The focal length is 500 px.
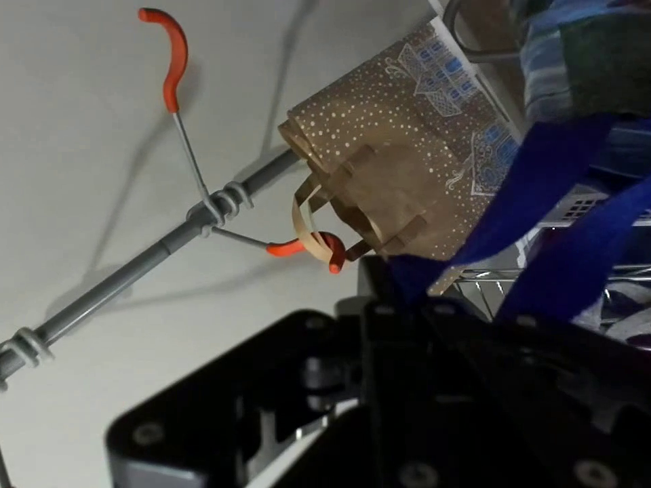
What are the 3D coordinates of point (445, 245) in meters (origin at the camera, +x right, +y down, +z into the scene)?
(0.154, 0.001, 0.649)

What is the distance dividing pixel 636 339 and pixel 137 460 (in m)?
0.577

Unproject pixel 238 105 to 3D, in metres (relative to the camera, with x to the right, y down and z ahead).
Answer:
(-0.182, -0.288, 1.024)

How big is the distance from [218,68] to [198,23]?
0.100 meters

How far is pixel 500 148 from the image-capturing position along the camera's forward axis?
74.9 centimetres

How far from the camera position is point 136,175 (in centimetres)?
87.8

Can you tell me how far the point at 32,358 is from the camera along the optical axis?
24.03 inches

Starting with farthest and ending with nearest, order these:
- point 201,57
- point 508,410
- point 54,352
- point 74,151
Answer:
point 201,57
point 74,151
point 54,352
point 508,410

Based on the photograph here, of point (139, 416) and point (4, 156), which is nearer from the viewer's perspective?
point (139, 416)

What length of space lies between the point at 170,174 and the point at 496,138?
565 millimetres

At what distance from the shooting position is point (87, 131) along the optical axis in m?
0.846

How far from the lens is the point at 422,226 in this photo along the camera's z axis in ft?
2.104

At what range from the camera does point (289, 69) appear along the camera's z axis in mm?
1115

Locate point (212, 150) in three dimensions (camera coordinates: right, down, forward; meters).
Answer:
(-0.224, -0.186, 0.971)

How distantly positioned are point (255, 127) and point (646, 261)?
0.753 meters

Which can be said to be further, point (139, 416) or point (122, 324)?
point (122, 324)

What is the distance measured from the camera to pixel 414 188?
0.648m

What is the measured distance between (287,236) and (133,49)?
18.26 inches

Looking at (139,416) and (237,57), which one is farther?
(237,57)

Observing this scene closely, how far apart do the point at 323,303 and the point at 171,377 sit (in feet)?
1.135

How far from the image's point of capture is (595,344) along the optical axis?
114 millimetres

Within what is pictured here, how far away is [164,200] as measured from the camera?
89.8 centimetres

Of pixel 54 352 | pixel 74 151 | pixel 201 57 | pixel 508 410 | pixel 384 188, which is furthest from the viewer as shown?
pixel 201 57
